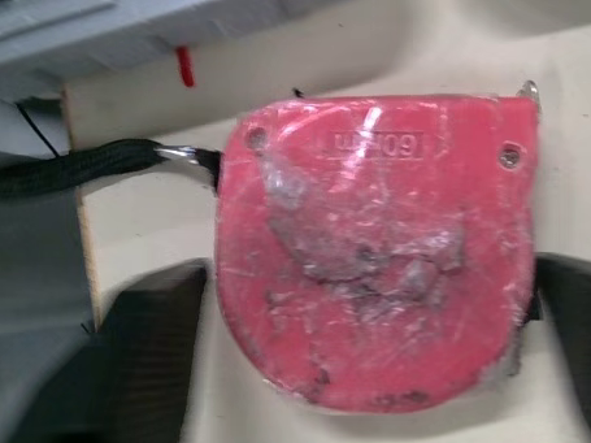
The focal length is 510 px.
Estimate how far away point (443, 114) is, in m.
0.089
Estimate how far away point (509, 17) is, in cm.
10.3
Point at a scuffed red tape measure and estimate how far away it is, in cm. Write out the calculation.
Pixel: (377, 257)
Edges: (217, 254), (533, 254)
Span in the image = 533 - 217 = 316 px
Physical span: about 5.5 cm
Depth = focal length * physical span / span in the image = 510 * 5.5 / 316 = 8.9 cm
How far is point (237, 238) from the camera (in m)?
0.091
